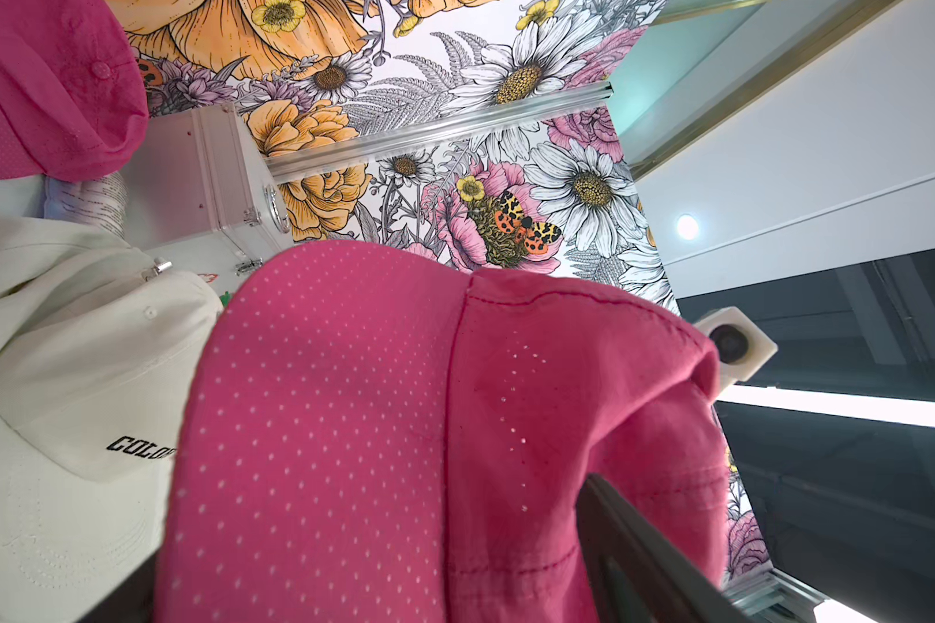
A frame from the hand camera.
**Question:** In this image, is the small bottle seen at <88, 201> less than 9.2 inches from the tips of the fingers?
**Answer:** no

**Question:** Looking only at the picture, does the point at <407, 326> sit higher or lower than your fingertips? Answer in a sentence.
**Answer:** In the picture, the point at <407, 326> appears higher than the fingertips.

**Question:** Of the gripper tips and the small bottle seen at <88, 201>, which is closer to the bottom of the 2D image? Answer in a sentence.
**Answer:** The gripper tips are nearer the bottom of the 2D image than the small bottle seen at <88, 201>.

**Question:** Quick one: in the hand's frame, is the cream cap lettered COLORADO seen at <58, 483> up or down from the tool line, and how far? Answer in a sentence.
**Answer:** Move 6 inches down.

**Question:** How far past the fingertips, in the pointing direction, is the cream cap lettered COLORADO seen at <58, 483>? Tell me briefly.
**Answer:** Approximately 4 inches.

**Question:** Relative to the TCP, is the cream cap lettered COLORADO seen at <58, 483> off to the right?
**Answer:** no

